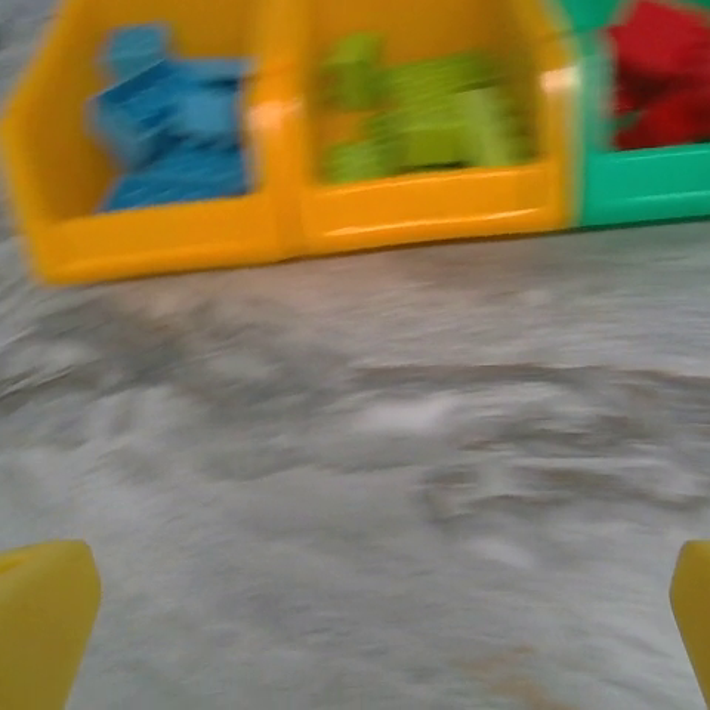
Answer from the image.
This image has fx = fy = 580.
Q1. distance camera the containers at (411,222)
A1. approximately 0.251 metres

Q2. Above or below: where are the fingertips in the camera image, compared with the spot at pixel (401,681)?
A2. above

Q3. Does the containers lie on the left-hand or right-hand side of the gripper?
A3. right

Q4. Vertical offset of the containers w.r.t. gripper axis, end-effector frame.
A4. 0.016 metres up

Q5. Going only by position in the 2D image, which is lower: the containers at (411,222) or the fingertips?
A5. the fingertips

